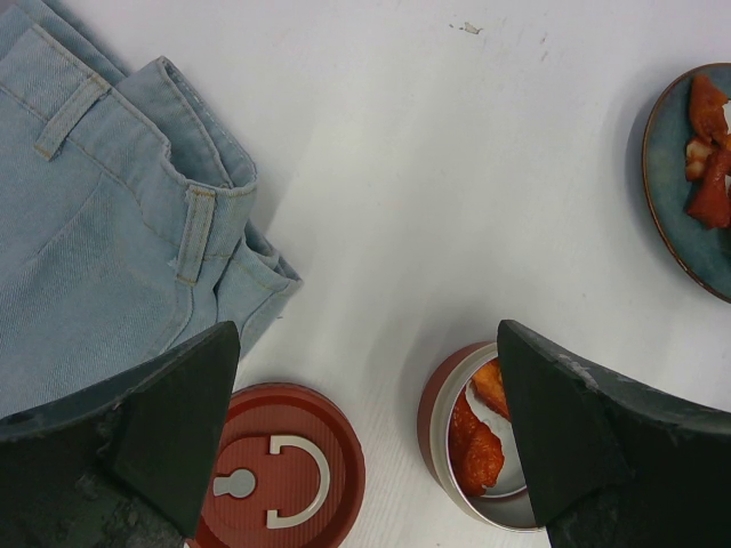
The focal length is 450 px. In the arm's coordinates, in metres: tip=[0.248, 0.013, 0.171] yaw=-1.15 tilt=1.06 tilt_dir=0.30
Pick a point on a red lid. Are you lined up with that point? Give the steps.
Red lid: pixel (288, 482)
Where the gripper would land if lowered straight down: (319, 339)
Offset right in the image ≈ -0.020 m
Offset up in the image ≈ -0.086 m
Image right, in the arm's axes = (cos(yaw), sin(yaw)) = (cos(-1.15), sin(-1.15)) = (0.408, -0.913)
Image up, in the arm's axes = (-sin(yaw), cos(yaw)) = (0.913, 0.408)
Move = offset right × image right + offset up × image up = -0.020 × (0.408, -0.913) + (-0.086) × (0.913, 0.408) = (-0.087, -0.017) m
Target = tip + move = (0.248, 0.013) + (-0.087, -0.017) = (0.161, -0.004) m
Length of the move = √((-0.087)² + (-0.017)²) = 0.089 m
Lined up (within 0.02 m)? 0.089 ≥ 0.02, so no
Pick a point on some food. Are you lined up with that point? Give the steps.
Food: pixel (706, 160)
Where the gripper would land if lowered straight down: (319, 339)
Offset right in the image ≈ 0.314 m
Offset up in the image ≈ 0.143 m
Image right, in the arm's axes = (cos(yaw), sin(yaw)) = (cos(-1.15), sin(-1.15)) = (0.408, -0.913)
Image up, in the arm's axes = (-sin(yaw), cos(yaw)) = (0.913, 0.408)
Move = offset right × image right + offset up × image up = 0.314 × (0.408, -0.913) + 0.143 × (0.913, 0.408) = (0.259, -0.228) m
Target = tip + move = (0.248, 0.013) + (0.259, -0.228) = (0.507, -0.215) m
Length of the move = √(0.259² + (-0.228)²) = 0.345 m
Lined up (within 0.02 m)? 0.345 ≥ 0.02, so no
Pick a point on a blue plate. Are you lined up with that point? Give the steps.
Blue plate: pixel (701, 250)
Where the gripper would land if lowered straight down: (319, 339)
Offset right in the image ≈ 0.313 m
Offset up in the image ≈ 0.069 m
Image right, in the arm's axes = (cos(yaw), sin(yaw)) = (cos(-1.15), sin(-1.15)) = (0.408, -0.913)
Image up, in the arm's axes = (-sin(yaw), cos(yaw)) = (0.913, 0.408)
Move = offset right × image right + offset up × image up = 0.313 × (0.408, -0.913) + 0.069 × (0.913, 0.408) = (0.191, -0.258) m
Target = tip + move = (0.248, 0.013) + (0.191, -0.258) = (0.439, -0.245) m
Length of the move = √(0.191² + (-0.258)²) = 0.321 m
Lined up (within 0.02 m)? 0.321 ≥ 0.02, so no
